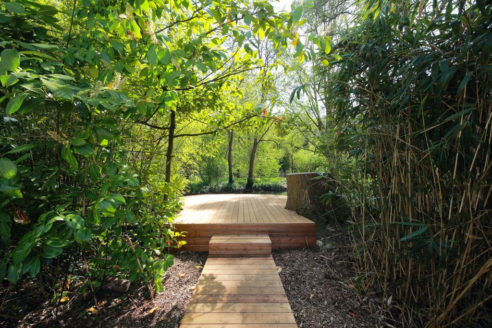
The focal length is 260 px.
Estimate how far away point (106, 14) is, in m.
2.478
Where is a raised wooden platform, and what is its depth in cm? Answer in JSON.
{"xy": [242, 220], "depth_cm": 495.2}
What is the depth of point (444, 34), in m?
2.635
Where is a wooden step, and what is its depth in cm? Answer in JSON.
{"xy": [240, 245], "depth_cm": 430.5}
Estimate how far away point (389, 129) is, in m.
2.975
